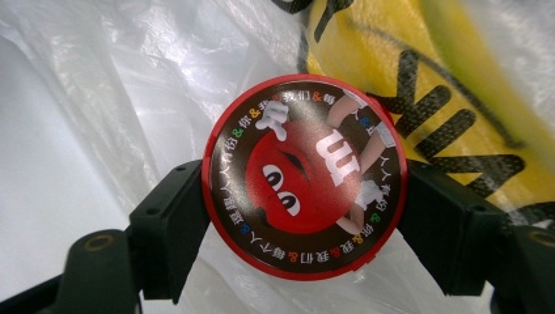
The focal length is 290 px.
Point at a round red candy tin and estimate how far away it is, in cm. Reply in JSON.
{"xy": [305, 165], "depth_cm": 8.1}
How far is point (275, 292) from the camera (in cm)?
15.5
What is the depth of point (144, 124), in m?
0.163
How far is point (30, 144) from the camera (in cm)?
15.9
